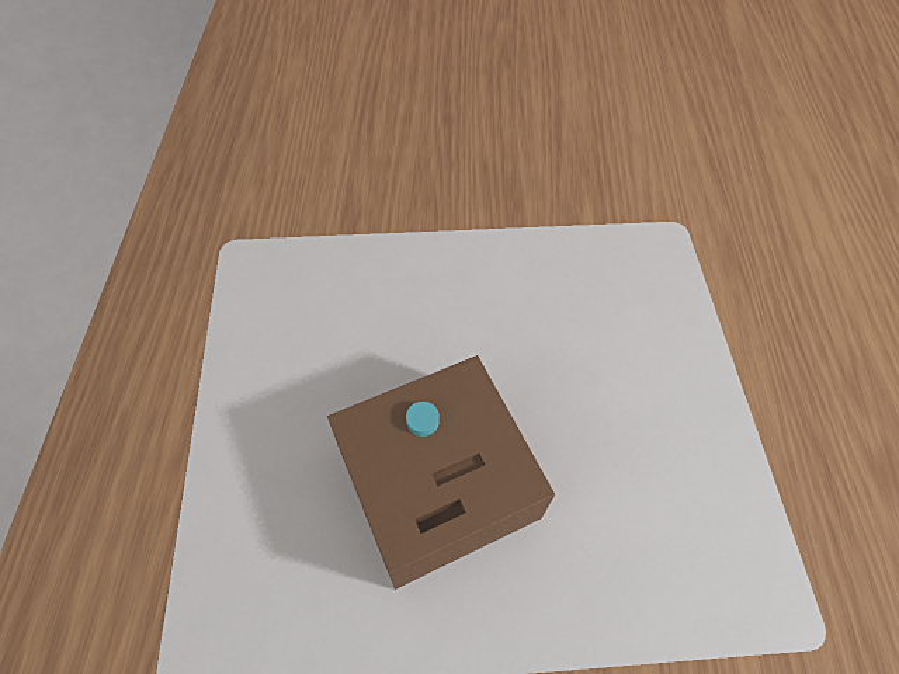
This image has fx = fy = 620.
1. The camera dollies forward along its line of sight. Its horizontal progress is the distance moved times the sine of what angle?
31 degrees.
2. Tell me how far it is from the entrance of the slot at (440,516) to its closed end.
0.010 m.
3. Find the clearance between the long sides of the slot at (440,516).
0.008 m.
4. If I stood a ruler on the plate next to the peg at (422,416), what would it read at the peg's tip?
0.007 m.
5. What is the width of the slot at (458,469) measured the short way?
0.008 m.
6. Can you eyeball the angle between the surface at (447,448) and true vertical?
90 degrees.
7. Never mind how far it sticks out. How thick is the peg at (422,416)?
0.019 m.
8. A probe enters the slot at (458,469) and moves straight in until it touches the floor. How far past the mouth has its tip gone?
0.004 m.
